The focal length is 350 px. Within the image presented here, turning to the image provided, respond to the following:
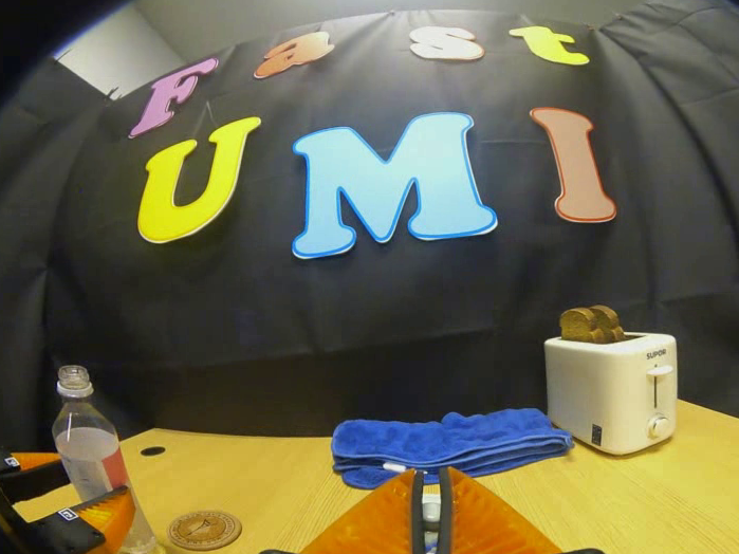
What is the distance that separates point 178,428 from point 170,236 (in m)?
0.490

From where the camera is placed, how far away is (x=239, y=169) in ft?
2.386

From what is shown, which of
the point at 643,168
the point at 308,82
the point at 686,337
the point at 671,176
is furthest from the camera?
the point at 308,82

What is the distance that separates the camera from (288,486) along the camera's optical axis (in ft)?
1.231

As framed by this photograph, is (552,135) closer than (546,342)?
No

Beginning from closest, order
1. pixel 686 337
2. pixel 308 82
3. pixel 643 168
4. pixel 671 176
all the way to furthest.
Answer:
pixel 686 337 → pixel 671 176 → pixel 643 168 → pixel 308 82

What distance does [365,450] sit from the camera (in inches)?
17.12

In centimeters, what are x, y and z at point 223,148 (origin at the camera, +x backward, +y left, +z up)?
(-72.9, 36.6, 36.6)

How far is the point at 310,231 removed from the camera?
0.678 metres

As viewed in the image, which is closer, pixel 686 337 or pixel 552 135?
pixel 686 337

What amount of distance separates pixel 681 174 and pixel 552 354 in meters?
0.599

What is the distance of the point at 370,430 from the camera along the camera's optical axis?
1.662 ft

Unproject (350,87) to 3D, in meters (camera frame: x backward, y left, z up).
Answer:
(-0.780, 0.075, 0.580)

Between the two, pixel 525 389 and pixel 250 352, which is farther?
pixel 250 352

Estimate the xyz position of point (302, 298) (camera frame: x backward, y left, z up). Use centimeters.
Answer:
(-65.6, 13.1, -4.5)

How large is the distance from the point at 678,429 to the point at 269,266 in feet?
2.641

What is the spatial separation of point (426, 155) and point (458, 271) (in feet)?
0.961

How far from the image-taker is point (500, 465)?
352 millimetres

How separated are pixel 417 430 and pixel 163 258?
0.672m

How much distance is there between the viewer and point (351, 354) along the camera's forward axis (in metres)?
0.622

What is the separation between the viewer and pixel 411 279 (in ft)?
2.065

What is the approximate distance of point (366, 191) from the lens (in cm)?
67.6

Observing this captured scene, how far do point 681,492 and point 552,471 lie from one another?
0.580 feet
